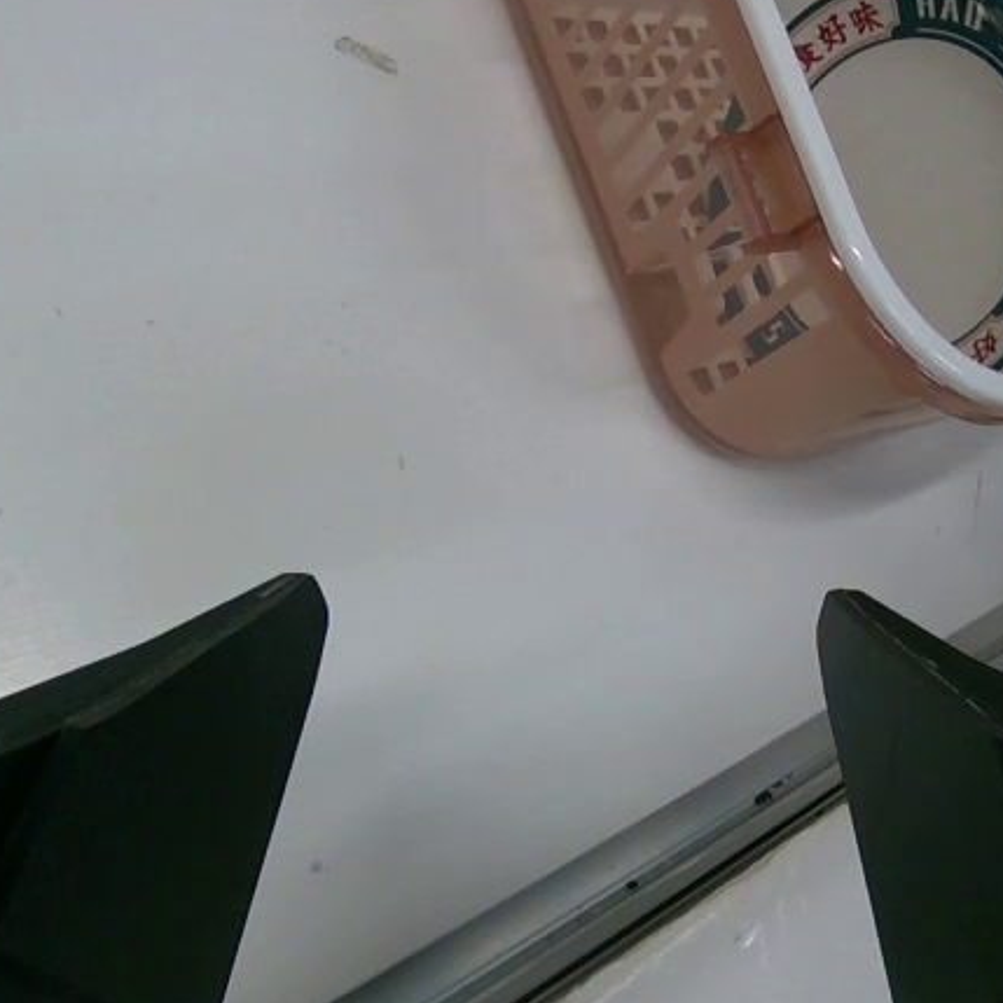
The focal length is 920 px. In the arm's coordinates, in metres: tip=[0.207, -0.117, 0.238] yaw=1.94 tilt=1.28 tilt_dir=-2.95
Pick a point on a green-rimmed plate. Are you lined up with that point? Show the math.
Green-rimmed plate: at (948, 101)
Spot straight below the gripper: (257, 723)
Error right in the image ≈ 0.221 m
Error up in the image ≈ 0.266 m
Image right, in the arm's axes = (cos(yaw), sin(yaw)) = (cos(1.94), sin(1.94)) = (-0.361, 0.933)
Image up, in the arm's axes = (-sin(yaw), cos(yaw)) = (-0.933, -0.361)
Move = error right × image right + error up × image up = 0.221 × (-0.361, 0.933) + 0.266 × (-0.933, -0.361) = (-0.328, 0.110) m
Target = tip + move = (0.207, -0.117) + (-0.328, 0.110) = (-0.121, -0.007) m
Length of the move = √((-0.328)² + 0.110²) = 0.346 m
Lined up (within 0.02 m)? 0.346 ≥ 0.02, so no
